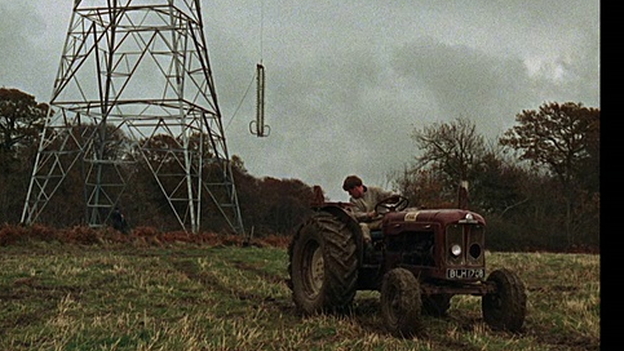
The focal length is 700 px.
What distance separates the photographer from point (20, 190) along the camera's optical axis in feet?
110

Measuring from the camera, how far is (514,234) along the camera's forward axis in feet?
107

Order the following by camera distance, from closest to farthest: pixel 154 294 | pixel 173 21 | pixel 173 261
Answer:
pixel 154 294
pixel 173 261
pixel 173 21

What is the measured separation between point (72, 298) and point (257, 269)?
618cm

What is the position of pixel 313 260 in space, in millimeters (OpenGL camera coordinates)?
(17, -1127, -9300)

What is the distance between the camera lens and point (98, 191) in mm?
26930

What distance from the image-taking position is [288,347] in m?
6.54

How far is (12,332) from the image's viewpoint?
7.19 metres

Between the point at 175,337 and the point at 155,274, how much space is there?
659 centimetres

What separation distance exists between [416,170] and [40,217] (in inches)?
742

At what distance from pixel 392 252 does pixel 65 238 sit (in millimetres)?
14906

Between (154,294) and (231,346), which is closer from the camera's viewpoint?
(231,346)

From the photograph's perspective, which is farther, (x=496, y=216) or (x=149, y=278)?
(x=496, y=216)

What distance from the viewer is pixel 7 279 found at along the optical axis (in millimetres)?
11487

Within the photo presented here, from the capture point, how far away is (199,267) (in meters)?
15.3

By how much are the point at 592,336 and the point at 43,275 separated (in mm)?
9086

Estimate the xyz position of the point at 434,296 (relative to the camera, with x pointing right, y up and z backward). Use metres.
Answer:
(1.55, -1.53, -8.89)

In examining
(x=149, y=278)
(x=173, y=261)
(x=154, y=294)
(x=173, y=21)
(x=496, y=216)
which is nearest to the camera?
(x=154, y=294)

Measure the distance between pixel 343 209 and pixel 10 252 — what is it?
12.4 m

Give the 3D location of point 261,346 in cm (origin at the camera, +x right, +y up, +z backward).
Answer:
(-48, -162, -660)

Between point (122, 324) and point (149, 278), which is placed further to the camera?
point (149, 278)

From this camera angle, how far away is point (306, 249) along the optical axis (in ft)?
30.6

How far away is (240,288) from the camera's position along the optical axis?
1172 centimetres
